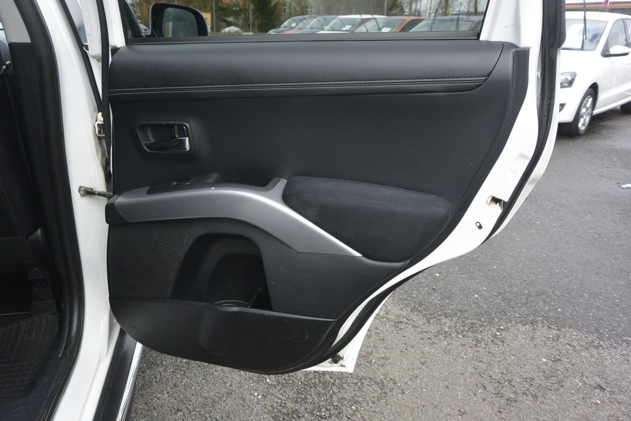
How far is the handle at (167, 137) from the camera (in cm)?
97.7
